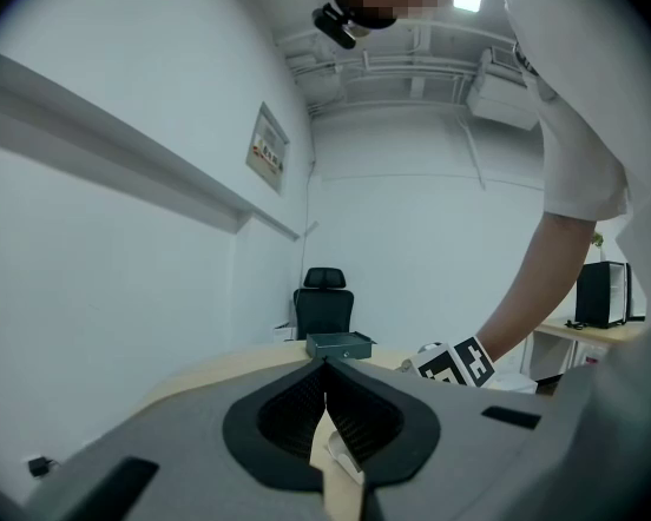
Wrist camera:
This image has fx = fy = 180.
Report the depth value at point 247,206. Give it in cm. -> 97.8 cm
Of point 205,217 and point 227,325, which is a longer way from the camera? -> point 227,325
So how far away from us is point 182,266 in this picture? Give it in cm. -> 66.8 cm
